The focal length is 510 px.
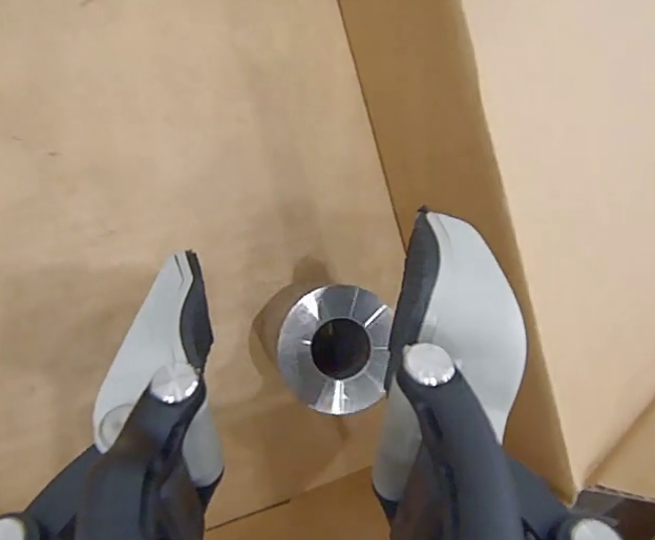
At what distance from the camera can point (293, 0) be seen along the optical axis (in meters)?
0.19

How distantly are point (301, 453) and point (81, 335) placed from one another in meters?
0.09

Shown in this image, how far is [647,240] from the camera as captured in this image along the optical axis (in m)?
0.20

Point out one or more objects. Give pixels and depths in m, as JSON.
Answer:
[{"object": "short silver metal sleeve", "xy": [332, 351], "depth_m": 0.150}]

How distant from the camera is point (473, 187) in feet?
0.50

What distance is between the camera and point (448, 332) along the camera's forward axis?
9.8 centimetres

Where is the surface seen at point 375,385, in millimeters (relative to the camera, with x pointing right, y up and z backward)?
(13, -34, -149)

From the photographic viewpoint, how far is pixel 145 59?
180mm

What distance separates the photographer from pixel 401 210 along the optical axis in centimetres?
19.7

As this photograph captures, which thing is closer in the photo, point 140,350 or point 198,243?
point 140,350

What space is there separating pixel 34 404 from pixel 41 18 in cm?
13.7

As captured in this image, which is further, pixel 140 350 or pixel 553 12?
pixel 553 12

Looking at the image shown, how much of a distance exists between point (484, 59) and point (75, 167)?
5.58 inches

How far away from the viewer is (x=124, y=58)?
0.18m

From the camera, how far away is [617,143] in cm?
19.1

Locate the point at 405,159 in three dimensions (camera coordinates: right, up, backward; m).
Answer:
(0.027, 0.041, -0.184)

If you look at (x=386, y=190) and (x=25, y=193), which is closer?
(x=25, y=193)

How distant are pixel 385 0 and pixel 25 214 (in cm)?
14.5
